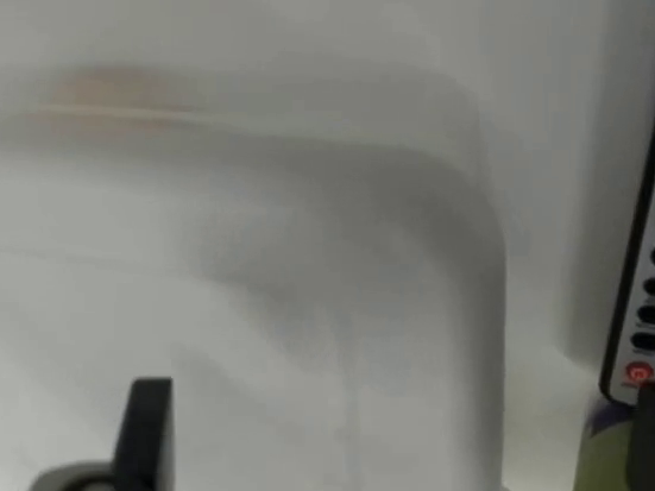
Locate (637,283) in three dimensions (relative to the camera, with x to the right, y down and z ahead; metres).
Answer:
(0.084, 0.011, 0.249)

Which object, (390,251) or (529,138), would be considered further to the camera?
(529,138)

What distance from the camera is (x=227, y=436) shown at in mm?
188

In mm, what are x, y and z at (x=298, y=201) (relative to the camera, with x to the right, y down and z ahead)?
(-5, -8, 154)

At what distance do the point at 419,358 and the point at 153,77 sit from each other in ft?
0.531

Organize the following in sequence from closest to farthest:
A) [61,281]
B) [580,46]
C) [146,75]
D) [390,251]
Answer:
[390,251] → [61,281] → [580,46] → [146,75]

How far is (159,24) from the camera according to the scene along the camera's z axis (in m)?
0.274

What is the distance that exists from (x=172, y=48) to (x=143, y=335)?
12.6 centimetres

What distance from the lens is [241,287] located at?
0.165 metres

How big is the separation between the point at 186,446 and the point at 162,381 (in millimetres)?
53

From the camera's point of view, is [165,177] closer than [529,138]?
Yes

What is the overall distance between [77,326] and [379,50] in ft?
0.402

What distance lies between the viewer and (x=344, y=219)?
0.501 feet

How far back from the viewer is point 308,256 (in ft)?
0.514

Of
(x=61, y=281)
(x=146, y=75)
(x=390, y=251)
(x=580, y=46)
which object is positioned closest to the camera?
(x=390, y=251)

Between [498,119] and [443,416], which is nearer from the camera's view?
[443,416]

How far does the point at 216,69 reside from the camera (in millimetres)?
276

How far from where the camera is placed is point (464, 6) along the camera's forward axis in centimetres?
24.4

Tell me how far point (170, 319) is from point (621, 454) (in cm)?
15.5

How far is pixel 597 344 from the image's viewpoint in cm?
27.8

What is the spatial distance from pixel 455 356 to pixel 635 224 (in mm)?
105

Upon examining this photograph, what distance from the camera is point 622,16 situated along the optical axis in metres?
0.233

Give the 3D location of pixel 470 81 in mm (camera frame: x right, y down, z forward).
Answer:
(39, -45, 253)
